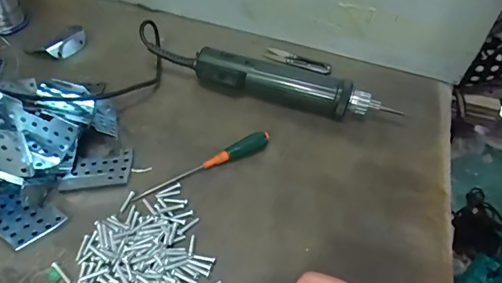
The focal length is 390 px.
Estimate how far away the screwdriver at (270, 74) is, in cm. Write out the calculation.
Edge pixels: (139, 33), (405, 114)
Actual size across the view ≈ 32.6 cm
Size in pixels = √((405 - 139)² + (114 - 33)²) = 278 px
Depth = focal length · actual size / size in pixels = 390 · 32.6 / 278 = 45.7 cm
